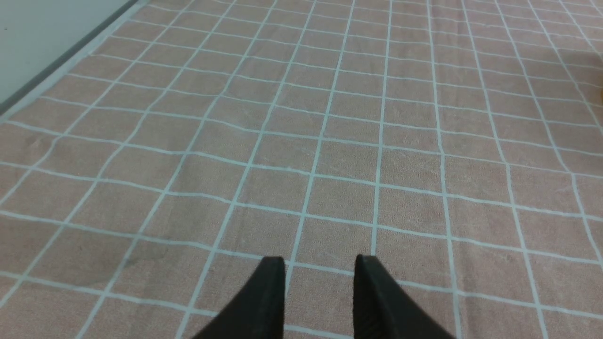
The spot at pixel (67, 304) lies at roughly 0.228 m from the camera.
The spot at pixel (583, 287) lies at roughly 0.258 m from the camera.
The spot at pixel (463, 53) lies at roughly 0.471 m from the camera.
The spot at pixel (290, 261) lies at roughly 0.258 m from the camera.
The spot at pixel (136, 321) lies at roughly 0.224 m from the camera.
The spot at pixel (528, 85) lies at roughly 0.429 m from the camera.
